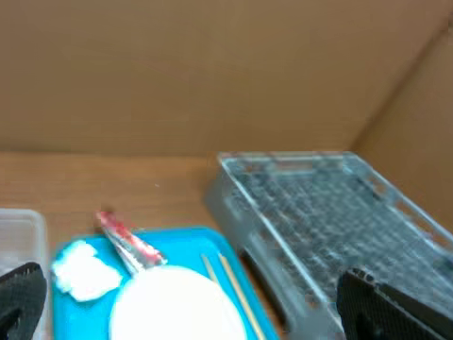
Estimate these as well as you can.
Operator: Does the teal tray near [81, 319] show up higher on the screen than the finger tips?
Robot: No.
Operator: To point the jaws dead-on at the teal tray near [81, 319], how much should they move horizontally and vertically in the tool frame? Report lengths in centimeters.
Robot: It's 14.7 cm to the left and 28.3 cm down in the gripper's frame.
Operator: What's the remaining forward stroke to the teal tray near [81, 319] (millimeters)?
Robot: Roughly 205 mm ahead of the tips.
